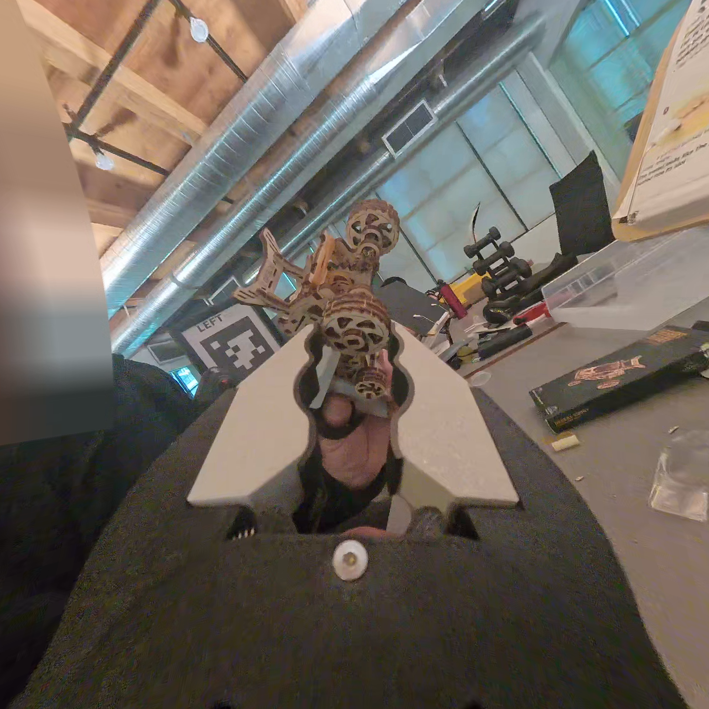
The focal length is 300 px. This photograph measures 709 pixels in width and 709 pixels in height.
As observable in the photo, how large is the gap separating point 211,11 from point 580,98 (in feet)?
14.588

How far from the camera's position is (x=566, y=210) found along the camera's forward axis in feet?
4.850

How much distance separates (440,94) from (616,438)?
507.5cm

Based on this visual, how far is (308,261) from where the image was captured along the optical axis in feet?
0.531

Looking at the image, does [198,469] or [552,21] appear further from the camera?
[552,21]

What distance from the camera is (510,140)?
4435mm

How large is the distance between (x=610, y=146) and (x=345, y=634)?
19.072ft

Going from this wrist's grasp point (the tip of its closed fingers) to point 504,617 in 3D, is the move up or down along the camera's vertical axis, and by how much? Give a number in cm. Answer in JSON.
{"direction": "down", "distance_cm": 5.3}

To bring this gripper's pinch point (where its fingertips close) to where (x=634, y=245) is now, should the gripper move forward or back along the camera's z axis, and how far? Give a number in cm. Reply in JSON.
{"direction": "forward", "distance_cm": 43.3}

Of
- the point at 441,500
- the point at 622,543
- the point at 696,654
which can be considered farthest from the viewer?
the point at 622,543

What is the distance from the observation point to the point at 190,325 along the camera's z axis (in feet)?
2.591

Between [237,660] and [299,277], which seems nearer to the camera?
[237,660]

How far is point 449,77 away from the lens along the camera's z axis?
160.23 inches

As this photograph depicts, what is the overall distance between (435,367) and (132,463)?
0.340 m

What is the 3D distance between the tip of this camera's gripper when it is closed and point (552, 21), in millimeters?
5482

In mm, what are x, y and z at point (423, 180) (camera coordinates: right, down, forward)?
(1133, -2842, 4866)

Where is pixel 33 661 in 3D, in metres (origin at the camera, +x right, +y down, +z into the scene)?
(-0.212, 0.203, 0.197)

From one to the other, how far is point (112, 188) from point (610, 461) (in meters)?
4.005

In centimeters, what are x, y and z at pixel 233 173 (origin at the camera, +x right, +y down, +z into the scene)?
(-112.2, -168.1, 276.1)

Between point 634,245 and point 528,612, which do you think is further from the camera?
point 634,245

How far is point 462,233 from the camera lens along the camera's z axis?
4876mm

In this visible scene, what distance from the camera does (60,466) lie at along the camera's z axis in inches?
10.26

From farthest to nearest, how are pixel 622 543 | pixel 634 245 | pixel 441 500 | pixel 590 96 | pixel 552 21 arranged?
1. pixel 590 96
2. pixel 552 21
3. pixel 634 245
4. pixel 622 543
5. pixel 441 500

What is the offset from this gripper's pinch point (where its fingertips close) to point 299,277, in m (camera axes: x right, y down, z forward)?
(-0.033, -0.031, 0.025)

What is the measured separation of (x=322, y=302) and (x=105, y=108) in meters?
3.382

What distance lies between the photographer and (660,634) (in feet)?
0.543

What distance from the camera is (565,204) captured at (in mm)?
1474
